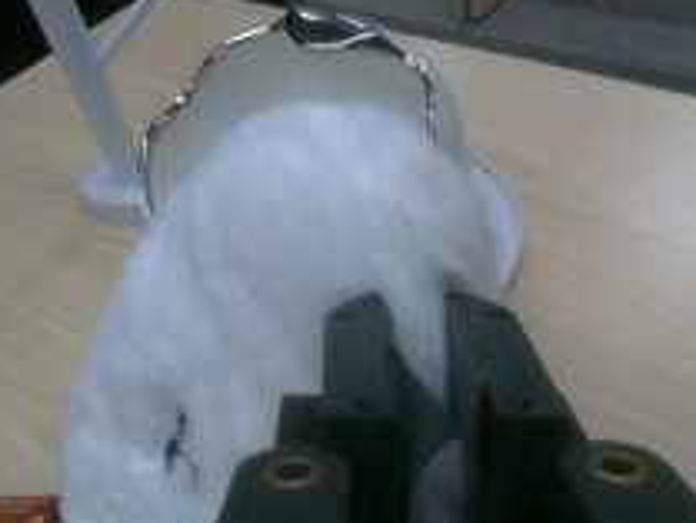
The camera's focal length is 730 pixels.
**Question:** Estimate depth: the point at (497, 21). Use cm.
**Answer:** Close to 180.3 centimeters.

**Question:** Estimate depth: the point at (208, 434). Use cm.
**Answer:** Close to 12.8 centimeters.

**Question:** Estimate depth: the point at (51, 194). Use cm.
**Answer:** Close to 44.0 centimeters.

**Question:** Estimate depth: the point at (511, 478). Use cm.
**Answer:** Close to 7.6 centimeters.

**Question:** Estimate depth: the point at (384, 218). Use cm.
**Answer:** Close to 11.5 centimeters.

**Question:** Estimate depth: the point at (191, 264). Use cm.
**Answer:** Close to 13.2 centimeters.

